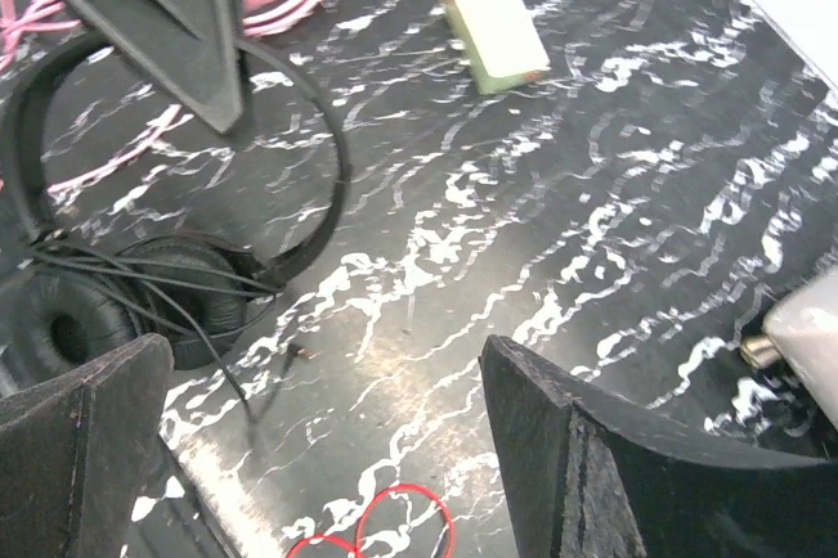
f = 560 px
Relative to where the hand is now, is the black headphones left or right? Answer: Left
